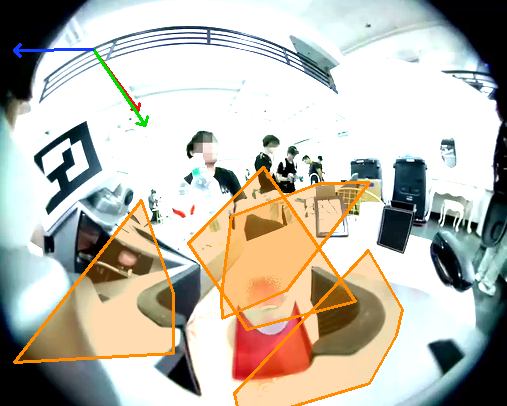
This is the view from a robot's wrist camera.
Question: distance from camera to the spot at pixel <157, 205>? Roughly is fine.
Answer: 3.4 m or so.

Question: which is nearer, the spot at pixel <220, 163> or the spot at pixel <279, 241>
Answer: The spot at pixel <279, 241> is closer.

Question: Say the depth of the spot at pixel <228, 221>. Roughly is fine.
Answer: Somewhere near 0.3 m.

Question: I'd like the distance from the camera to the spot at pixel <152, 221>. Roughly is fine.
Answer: About 3.3 m.

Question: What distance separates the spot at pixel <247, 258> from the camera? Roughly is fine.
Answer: 0.3 m, roughly.

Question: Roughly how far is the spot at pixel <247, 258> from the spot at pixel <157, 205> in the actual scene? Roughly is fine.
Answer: Approximately 4.4 m.

